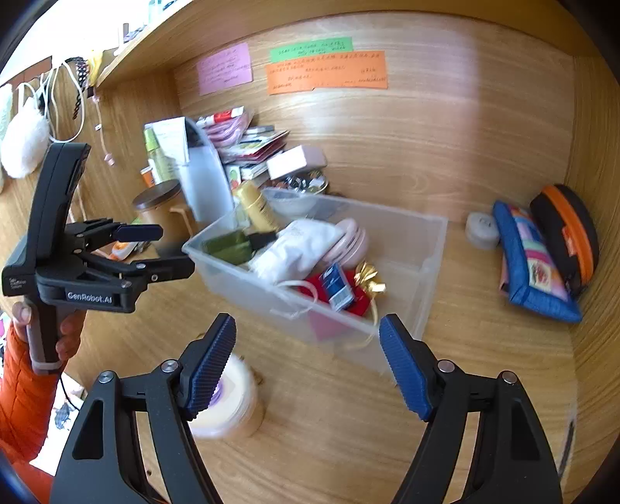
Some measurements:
Determine the additional camera distance of pixel [334, 184] over pixel [477, 175]. [centimetres] -> 13.4
how far apart pixel [275, 202] and pixel [132, 349]
[centimetres] -> 29.6
Please report the distance between the lens and pixel [400, 236]. [centimetres] -> 27.1
the camera and pixel [323, 242] less than 10cm apart? -> No.
Could you estimate how far pixel [365, 285] is from the camera? [centimetres] -> 23.5
